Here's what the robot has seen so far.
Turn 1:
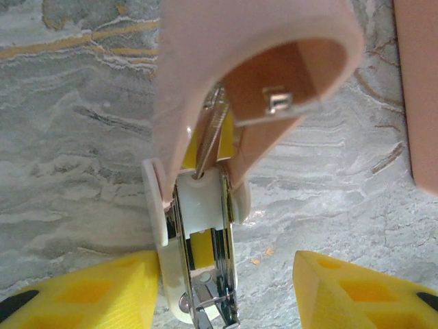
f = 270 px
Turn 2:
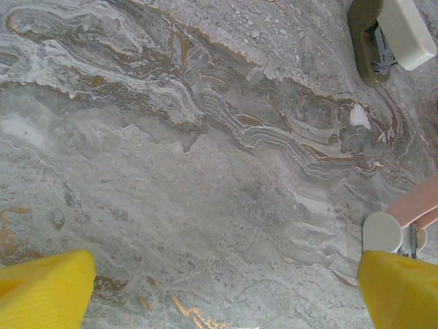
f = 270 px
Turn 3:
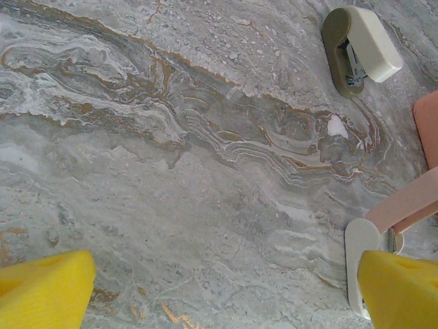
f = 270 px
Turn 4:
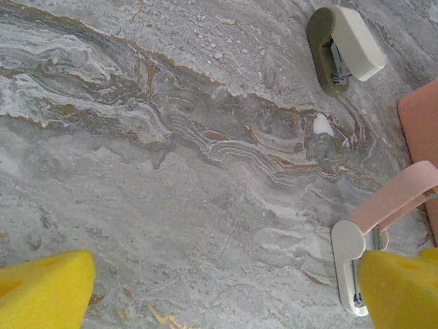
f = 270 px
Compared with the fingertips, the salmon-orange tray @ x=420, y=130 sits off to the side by 17.7 cm right.
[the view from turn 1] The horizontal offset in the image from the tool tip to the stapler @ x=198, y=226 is 0.8 cm left.
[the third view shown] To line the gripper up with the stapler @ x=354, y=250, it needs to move 8.9 cm right.
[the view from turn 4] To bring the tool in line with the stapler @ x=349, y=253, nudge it right.
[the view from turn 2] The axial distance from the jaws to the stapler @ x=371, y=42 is 14.9 cm.
